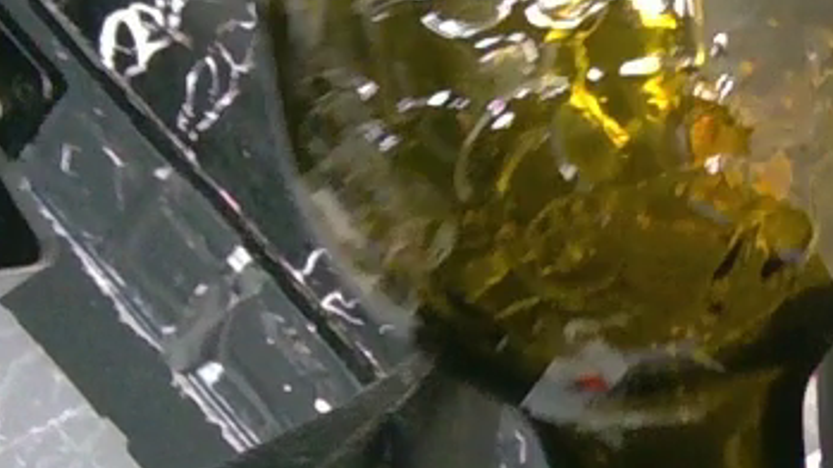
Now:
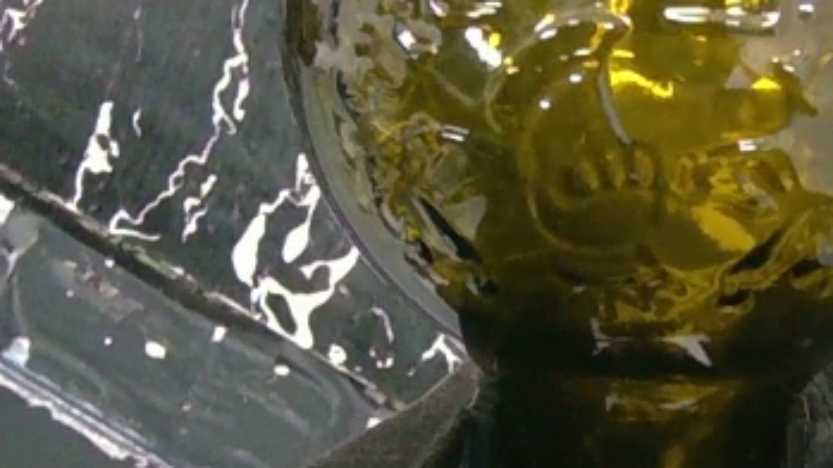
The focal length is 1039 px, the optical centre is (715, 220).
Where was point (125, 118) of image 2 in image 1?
hidden
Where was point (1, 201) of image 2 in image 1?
[241, 253]
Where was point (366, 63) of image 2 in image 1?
moved
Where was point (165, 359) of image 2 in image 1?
[329, 417]
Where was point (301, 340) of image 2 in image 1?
hidden
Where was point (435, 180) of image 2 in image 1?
moved
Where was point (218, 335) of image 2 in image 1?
hidden
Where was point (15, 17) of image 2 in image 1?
hidden
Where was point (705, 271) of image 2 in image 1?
moved
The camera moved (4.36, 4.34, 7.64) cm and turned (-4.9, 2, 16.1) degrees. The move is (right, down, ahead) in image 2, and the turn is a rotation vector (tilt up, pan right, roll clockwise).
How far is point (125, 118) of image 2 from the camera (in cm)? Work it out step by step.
In image 1: hidden, so can't triangulate
Depth by eye ≈ 35.9 cm
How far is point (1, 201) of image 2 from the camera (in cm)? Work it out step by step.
In image 1: (241, 253)
Lens distortion: too large to triangulate
Depth by eye ≈ 38.0 cm
